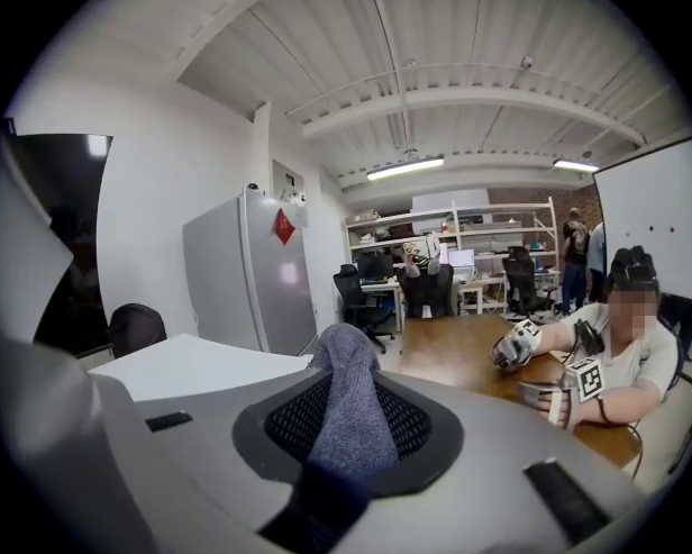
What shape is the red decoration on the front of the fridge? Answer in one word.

Diamond

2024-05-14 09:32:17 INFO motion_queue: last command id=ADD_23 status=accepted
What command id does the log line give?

ADD_23

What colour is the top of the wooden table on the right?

Brown

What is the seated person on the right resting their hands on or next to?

Their hands are at the brown wooden table.

Depth reading at the cloth at 351,408, in millimetres? Just the number.

78

